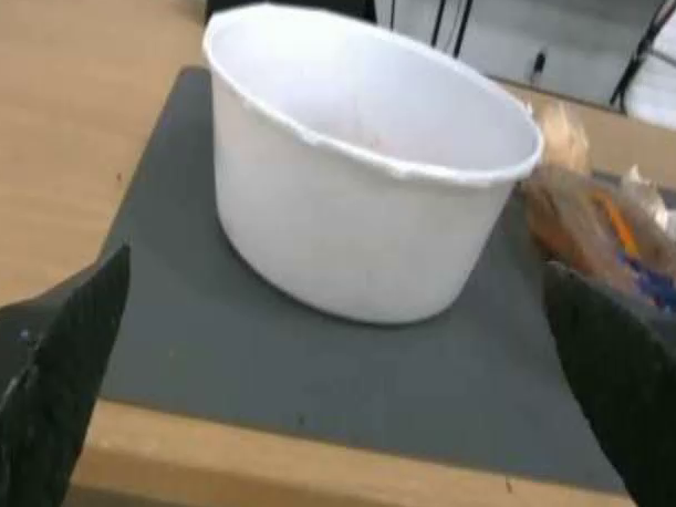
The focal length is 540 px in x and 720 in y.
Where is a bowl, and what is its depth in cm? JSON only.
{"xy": [364, 171], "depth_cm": 27.5}
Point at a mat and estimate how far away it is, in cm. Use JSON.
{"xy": [381, 379], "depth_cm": 30.9}
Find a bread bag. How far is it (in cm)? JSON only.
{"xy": [613, 223], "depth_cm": 44.3}
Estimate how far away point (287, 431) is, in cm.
27.0
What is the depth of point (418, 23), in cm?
297.9
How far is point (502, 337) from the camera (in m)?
0.361
